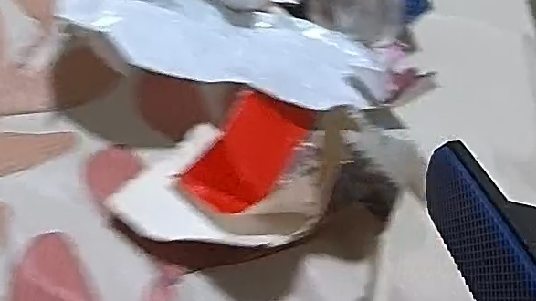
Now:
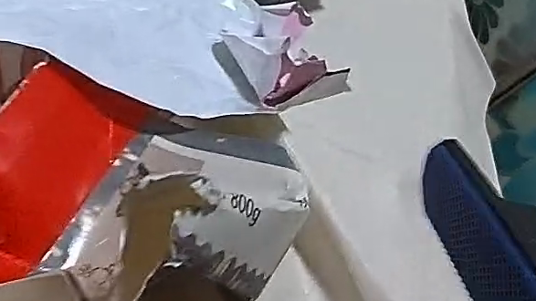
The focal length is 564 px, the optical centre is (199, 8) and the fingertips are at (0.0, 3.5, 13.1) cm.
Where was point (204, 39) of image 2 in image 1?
[338, 74]
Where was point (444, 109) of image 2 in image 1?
[522, 104]
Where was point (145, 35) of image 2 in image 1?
[302, 74]
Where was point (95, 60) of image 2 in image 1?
[278, 87]
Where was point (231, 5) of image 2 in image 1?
[351, 52]
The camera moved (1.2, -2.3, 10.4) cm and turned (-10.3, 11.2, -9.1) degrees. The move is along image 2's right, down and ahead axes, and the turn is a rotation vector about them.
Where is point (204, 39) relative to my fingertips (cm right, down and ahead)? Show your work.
Same point in image 1: (338, 74)
Lens distortion: small
With the camera's turn undone = (338, 74) rotated by (10.3, -11.2, 9.1) degrees = (221, -16)
Shift in y = -16 - 39 = -55 px
Pixels from centre = -16 - 8 = -24 px
Depth = (focal length × move down - pixels from centre × move ahead) / shift = (564 × (-2.3) - (-24) × 10.4) / (-55) = (-1297.2 - (-249.6)) / (-55) = -1047.6 / (-55) = 19.0 cm
Right of the camera = (x - centre x) × depth / focal length = (204 - 199) × 19.0 / 564 = 0.2 cm
Down from the camera = (y - centre y) × depth / focal length = (39 - 8) × 19.0 / 564 = 1.0 cm
Offset = (right, down, depth) - fingertips = (0.2, 1.0, 19.0) - (0.0, 3.5, 13.1) = (0.2, -2.5, 5.9) cm
Between the fingers? no
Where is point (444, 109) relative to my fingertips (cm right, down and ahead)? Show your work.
Same point in image 1: (522, 104)
Lens distortion: too large to triangulate
Depth by eye ≈ 29.3 cm
Right of the camera ≈ 13.8 cm
Down from the camera ≈ 5.7 cm
Offset = (right, down, depth) - fingertips = (13.8, 5.7, 29.3) - (0.0, 3.5, 13.1) = (13.8, 2.2, 16.2) cm
Between the fingers? no
